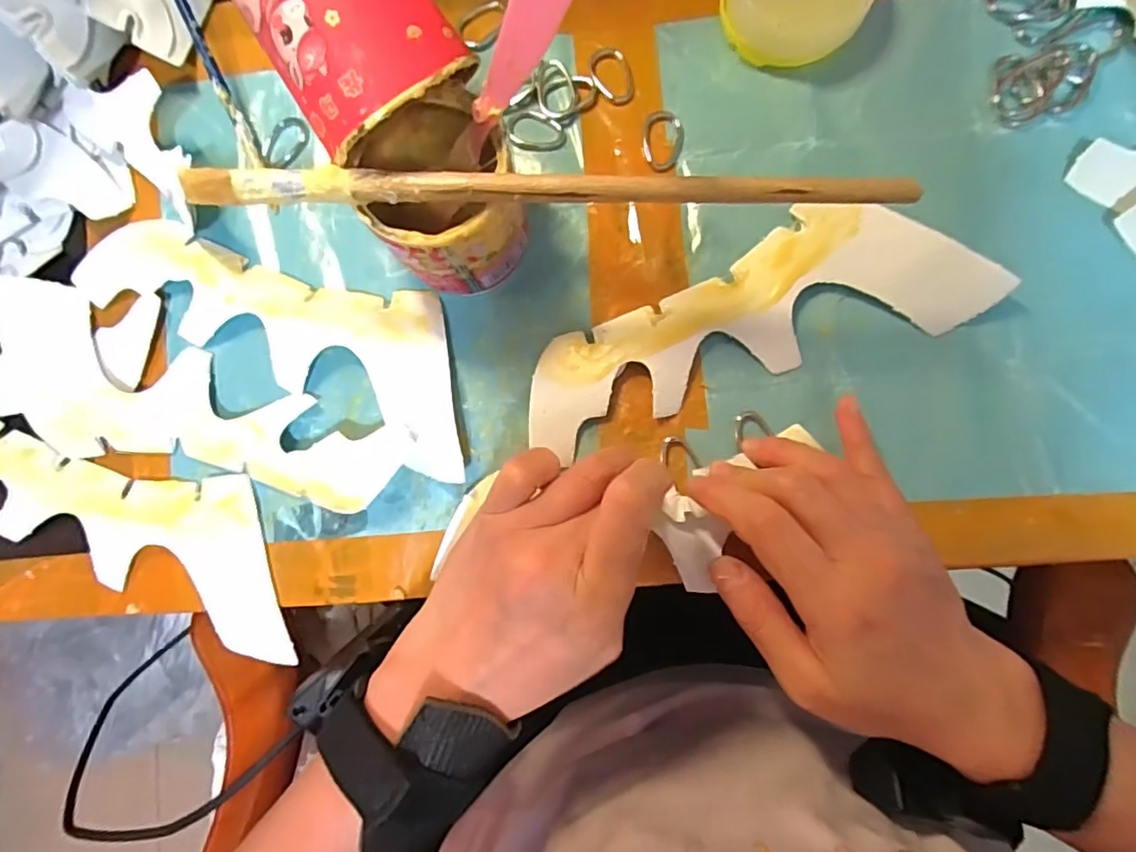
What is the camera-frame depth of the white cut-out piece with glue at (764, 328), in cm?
27.2
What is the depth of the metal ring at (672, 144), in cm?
28.5
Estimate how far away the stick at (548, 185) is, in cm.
20.9
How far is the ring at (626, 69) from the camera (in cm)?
28.5
